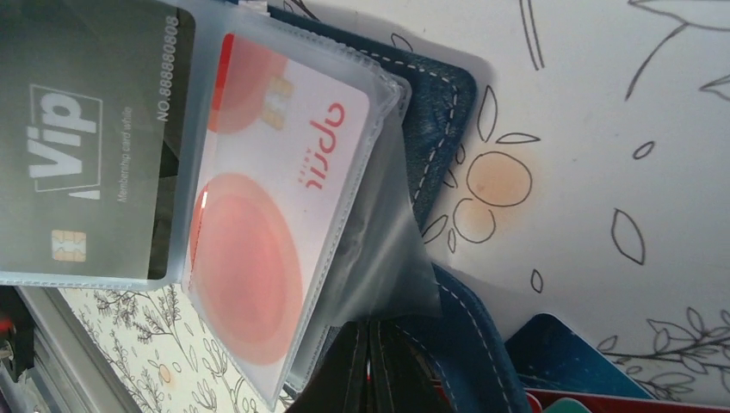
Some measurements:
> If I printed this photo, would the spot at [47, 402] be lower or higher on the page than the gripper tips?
lower
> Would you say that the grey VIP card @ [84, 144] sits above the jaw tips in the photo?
yes
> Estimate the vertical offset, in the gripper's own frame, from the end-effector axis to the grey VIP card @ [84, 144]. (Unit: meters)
up by 0.046
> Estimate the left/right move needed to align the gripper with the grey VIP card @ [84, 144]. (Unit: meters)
left by 0.075
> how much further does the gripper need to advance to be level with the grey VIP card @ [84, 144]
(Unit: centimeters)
1.9
